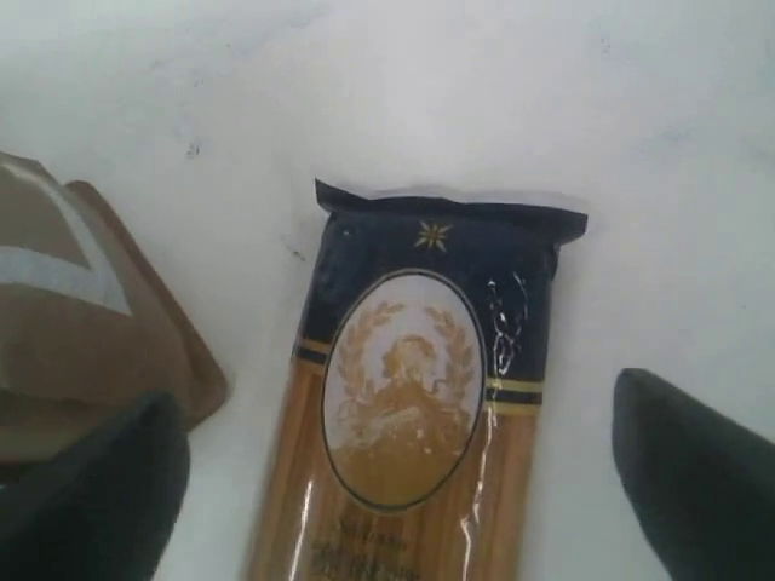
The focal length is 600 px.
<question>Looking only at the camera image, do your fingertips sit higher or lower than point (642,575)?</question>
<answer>Higher</answer>
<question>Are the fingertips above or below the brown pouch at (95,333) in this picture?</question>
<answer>Below</answer>
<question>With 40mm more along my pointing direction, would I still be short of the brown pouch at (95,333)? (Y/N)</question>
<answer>Y</answer>
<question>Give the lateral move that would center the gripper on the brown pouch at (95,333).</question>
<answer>Left 8.3cm</answer>
